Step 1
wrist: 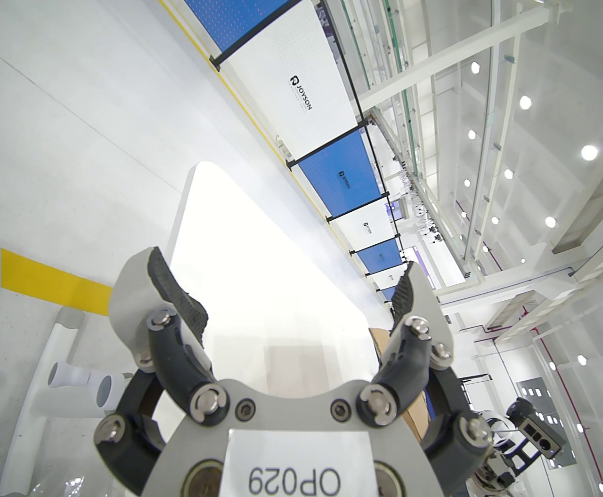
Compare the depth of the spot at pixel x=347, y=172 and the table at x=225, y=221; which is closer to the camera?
the table at x=225, y=221

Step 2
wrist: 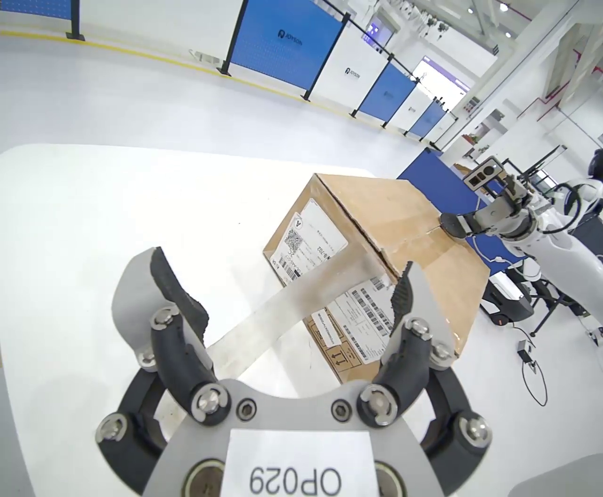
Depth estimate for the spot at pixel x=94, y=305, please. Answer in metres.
0.22 metres

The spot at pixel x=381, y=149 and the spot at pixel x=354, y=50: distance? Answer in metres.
1.51 metres

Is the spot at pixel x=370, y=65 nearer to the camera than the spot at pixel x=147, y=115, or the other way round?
the spot at pixel x=147, y=115

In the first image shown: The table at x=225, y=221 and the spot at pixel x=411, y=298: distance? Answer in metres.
0.27 metres

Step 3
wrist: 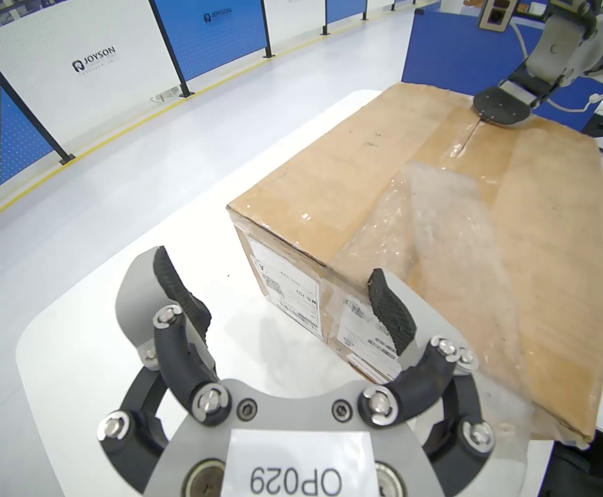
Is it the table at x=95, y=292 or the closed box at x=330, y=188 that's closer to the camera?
the closed box

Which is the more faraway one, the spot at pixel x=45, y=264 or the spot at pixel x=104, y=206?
the spot at pixel x=104, y=206

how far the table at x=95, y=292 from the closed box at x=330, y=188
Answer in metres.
0.38 metres

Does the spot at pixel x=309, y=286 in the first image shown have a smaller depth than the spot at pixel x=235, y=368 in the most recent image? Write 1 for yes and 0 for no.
0

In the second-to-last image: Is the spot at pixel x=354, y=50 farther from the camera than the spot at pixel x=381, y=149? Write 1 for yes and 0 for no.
0

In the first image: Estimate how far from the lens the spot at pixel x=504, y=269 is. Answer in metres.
6.11 metres

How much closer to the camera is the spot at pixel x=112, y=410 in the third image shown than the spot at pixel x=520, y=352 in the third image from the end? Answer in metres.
6.23 metres

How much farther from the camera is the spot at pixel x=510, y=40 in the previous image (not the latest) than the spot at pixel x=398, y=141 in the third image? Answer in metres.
3.83 metres

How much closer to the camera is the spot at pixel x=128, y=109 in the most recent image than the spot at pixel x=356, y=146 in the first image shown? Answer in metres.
0.82 metres

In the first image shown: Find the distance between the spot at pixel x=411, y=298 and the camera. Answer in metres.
0.09 metres

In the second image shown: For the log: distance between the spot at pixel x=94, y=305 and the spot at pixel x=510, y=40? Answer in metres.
7.62 metres

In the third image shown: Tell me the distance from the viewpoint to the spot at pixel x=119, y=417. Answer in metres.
0.06 metres

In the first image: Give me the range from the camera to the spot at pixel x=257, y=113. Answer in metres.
2.53 metres

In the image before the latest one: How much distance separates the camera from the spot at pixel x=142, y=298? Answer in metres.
0.08 metres

